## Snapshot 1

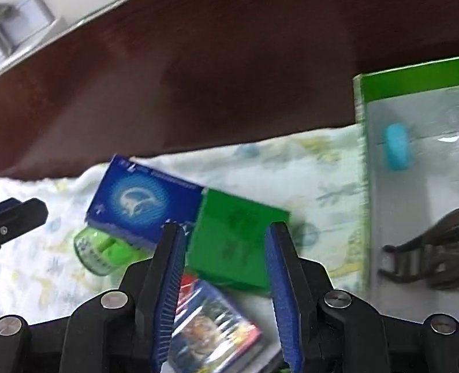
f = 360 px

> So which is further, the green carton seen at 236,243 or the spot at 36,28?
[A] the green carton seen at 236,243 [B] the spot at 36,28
[B] the spot at 36,28
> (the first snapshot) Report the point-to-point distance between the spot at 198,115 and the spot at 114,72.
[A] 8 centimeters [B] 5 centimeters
[A] 8 centimeters
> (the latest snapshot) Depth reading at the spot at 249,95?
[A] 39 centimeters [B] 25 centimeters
[B] 25 centimeters
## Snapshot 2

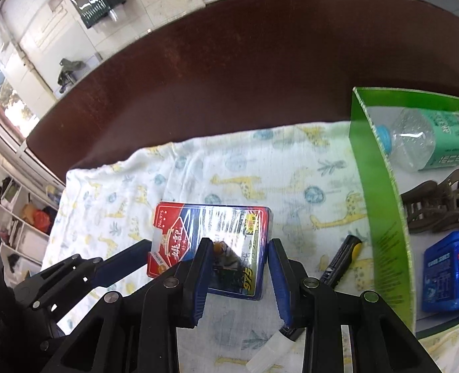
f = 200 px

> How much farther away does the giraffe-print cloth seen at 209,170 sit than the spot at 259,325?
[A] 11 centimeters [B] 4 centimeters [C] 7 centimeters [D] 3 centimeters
[A] 11 centimeters
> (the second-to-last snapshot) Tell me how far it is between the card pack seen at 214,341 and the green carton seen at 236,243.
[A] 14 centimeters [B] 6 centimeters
[B] 6 centimeters
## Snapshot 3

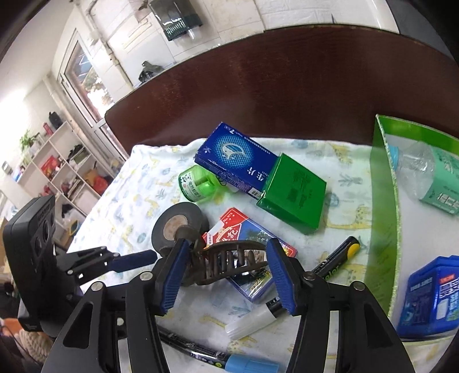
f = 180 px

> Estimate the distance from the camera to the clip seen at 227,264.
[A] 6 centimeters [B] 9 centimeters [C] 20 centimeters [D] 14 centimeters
[D] 14 centimeters
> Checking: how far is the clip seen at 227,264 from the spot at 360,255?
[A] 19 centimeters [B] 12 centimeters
[B] 12 centimeters
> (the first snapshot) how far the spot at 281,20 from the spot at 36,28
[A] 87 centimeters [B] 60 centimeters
[A] 87 centimeters
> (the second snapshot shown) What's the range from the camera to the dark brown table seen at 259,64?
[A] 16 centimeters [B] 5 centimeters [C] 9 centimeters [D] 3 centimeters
[A] 16 centimeters
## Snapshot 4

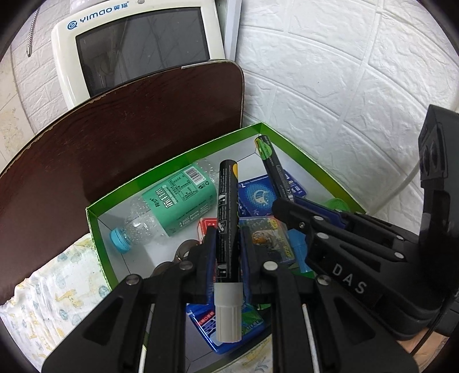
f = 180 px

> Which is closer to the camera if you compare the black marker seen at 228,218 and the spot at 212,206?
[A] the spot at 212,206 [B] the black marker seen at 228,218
[B] the black marker seen at 228,218
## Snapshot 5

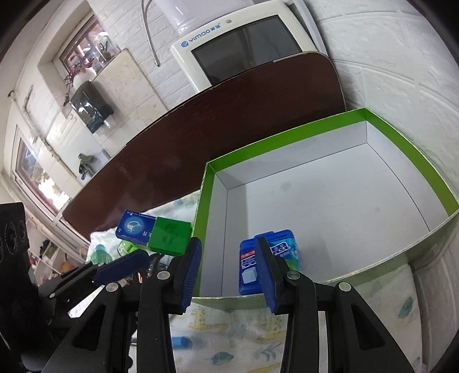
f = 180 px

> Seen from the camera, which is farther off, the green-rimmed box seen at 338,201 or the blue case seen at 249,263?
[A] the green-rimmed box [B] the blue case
[A] the green-rimmed box
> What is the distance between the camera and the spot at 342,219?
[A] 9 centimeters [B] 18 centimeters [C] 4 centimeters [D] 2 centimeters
[B] 18 centimeters
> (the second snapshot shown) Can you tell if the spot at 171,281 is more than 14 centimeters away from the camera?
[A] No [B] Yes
[A] No
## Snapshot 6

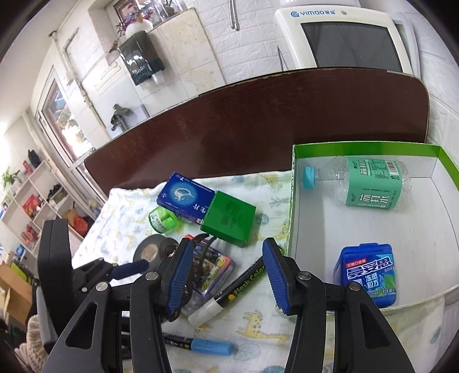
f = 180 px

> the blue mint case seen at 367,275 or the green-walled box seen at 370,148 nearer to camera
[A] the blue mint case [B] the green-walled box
[A] the blue mint case
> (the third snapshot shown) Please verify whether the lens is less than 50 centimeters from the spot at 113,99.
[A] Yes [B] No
[B] No
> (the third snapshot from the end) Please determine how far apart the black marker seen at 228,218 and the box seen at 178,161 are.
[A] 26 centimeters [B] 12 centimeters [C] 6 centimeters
[B] 12 centimeters
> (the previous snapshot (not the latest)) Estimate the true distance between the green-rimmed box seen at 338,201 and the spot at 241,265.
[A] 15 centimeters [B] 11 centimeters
[A] 15 centimeters
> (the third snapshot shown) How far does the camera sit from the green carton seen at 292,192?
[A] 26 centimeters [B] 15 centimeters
[B] 15 centimeters
